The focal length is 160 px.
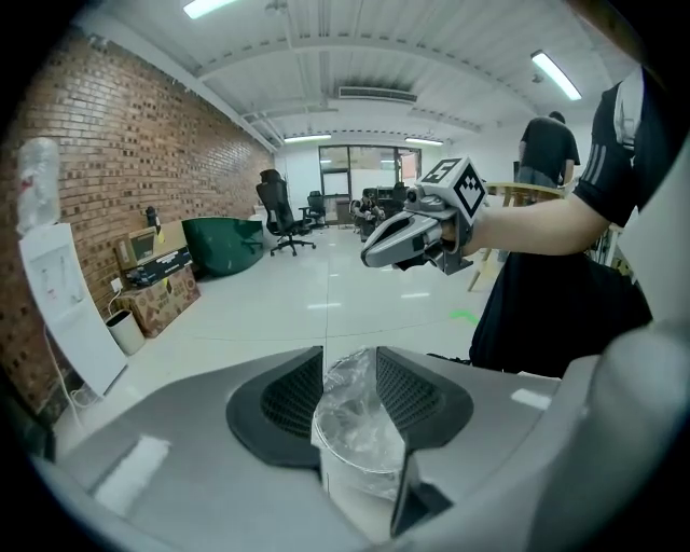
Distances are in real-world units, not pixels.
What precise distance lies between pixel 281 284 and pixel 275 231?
1.074 meters

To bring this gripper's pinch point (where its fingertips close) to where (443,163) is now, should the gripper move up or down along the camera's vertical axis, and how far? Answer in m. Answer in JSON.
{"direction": "up", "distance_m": 0.205}

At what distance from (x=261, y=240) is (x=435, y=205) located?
2.423m

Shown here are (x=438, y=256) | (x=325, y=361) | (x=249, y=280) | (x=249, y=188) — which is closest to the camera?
(x=438, y=256)

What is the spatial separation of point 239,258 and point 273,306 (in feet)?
3.388

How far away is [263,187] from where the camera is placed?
5.876ft

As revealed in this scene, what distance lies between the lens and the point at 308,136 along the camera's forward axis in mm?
3507

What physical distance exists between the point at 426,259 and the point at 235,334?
1009 millimetres

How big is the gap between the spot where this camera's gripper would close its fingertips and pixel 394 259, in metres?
0.110

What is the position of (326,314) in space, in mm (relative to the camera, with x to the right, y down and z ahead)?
(-128, 268, 952)

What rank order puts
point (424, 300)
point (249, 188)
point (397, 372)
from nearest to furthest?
point (397, 372), point (424, 300), point (249, 188)

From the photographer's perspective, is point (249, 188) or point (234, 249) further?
point (249, 188)

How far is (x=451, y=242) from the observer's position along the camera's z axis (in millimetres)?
192

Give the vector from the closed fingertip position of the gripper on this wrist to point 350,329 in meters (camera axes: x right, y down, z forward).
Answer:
(0.011, 0.261, 0.714)

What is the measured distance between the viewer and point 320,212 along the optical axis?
4.681m

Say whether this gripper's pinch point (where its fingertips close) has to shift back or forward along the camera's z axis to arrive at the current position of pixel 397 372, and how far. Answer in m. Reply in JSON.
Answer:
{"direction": "back", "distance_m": 0.032}

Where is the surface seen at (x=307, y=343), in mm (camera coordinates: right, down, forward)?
(-193, 360, 741)

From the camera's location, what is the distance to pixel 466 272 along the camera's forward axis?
1.382 meters

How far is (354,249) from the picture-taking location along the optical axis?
226.6cm

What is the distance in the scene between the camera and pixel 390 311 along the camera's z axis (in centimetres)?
95.0

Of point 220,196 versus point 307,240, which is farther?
point 307,240

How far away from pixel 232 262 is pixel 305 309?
122.4 centimetres

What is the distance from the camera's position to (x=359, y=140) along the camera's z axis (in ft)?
12.980

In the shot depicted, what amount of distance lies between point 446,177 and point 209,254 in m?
1.996

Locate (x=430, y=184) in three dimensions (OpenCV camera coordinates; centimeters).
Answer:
(10.9, -11.1, 18.4)

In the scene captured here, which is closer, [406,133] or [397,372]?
[397,372]

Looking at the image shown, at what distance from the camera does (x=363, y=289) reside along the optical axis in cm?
121.5
